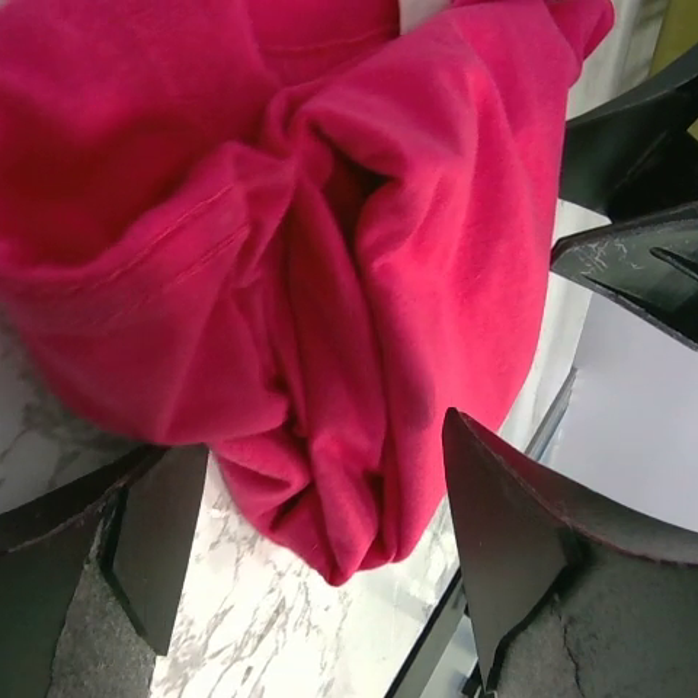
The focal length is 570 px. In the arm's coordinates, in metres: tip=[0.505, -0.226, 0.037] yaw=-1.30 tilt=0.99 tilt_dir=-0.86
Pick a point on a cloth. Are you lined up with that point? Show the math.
Cloth: pixel (253, 224)
Spot straight below the gripper: (318, 422)
Error right in the image ~ -0.028 m
Error up in the image ~ 0.061 m
Image right, in the arm's axes = (cos(yaw), sin(yaw)) = (cos(-1.30), sin(-1.30)) = (0.267, -0.964)
Image up, in the arm's axes = (-sin(yaw), cos(yaw)) = (0.964, 0.267)
Move = error right * image right + error up * image up = -0.028 * (0.267, -0.964) + 0.061 * (0.964, 0.267) = (0.051, 0.043) m
New position = tip + move = (0.505, -0.226) + (0.051, 0.043) = (0.556, -0.183) m
Distance to move = sqrt(0.051**2 + 0.043**2) = 0.067 m
Lined up (within 0.02 m)? 0.067 >= 0.02, so no
